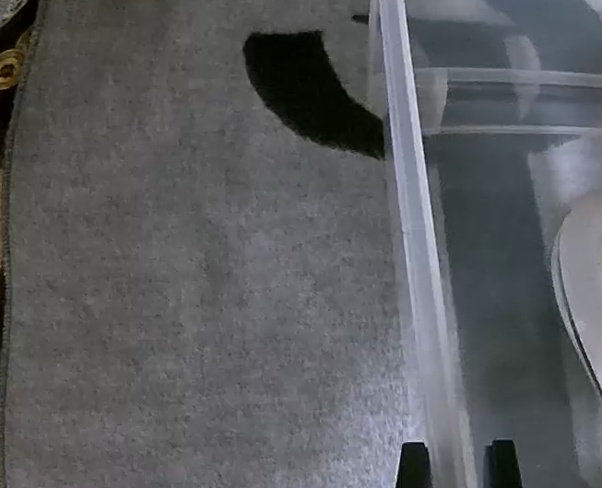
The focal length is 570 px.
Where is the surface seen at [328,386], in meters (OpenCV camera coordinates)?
(0.007, 0.042, 0.163)

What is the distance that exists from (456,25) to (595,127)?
7.4cm

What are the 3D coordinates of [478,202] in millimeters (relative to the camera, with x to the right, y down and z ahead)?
(58, -15, 181)

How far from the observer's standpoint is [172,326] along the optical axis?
174 mm

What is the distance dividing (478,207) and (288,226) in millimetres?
63

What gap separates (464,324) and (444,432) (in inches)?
3.08

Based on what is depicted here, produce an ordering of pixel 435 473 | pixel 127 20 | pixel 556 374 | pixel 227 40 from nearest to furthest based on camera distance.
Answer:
pixel 435 473 → pixel 556 374 → pixel 127 20 → pixel 227 40

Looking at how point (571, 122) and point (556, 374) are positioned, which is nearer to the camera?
point (556, 374)

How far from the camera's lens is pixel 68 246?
18.6 centimetres

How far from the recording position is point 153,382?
16.9cm

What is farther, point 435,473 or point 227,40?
point 227,40

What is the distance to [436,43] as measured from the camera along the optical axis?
0.16 m

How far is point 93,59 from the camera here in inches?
6.93

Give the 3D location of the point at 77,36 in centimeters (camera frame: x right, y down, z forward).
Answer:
(-7.6, -6.8, 16.6)

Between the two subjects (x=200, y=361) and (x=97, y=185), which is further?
(x=97, y=185)

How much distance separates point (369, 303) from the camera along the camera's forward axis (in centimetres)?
17.1

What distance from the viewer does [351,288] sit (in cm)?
17.3

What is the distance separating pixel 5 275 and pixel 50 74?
0.07 m

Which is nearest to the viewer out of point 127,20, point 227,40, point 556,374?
point 556,374

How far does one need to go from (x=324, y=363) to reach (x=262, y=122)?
0.09m

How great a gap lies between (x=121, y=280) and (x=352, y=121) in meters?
0.10

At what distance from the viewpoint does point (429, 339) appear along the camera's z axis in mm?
98

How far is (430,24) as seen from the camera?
0.15 meters
